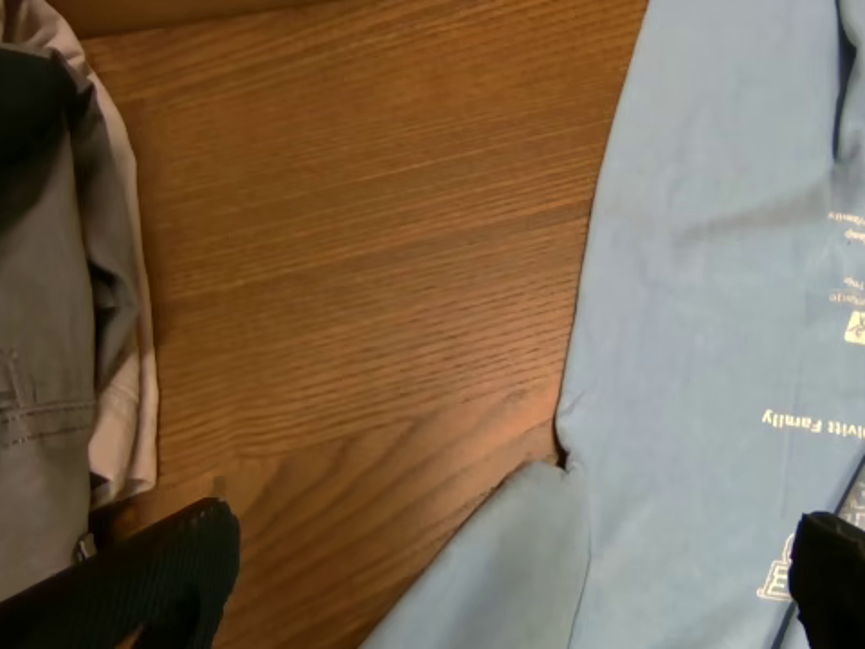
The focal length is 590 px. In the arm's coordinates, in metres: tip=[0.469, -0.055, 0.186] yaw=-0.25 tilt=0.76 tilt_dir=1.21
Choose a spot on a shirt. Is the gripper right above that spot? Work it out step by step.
Shirt: pixel (752, 271)
Where the gripper would land: (470, 516)
Error right in the picture: about 0.155 m
Error up in the picture: about 0.133 m
Picture right, in the arm's axes = (cos(yaw), sin(yaw)) = (cos(-0.25), sin(-0.25)) = (0.969, -0.247)
Picture up, in the arm's axes = (-sin(yaw), cos(yaw)) = (0.247, 0.969)
Move = error right * picture right + error up * picture up = 0.155 * (0.969, -0.247) + 0.133 * (0.247, 0.969) = (0.183, 0.091) m
Target = tip + move = (0.469, -0.055) + (0.183, 0.091) = (0.652, 0.036) m
Length of the move = sqrt(0.183^2 + 0.091^2) = 0.204 m
Lined up (within 0.02 m)? 0.204 >= 0.02, so no
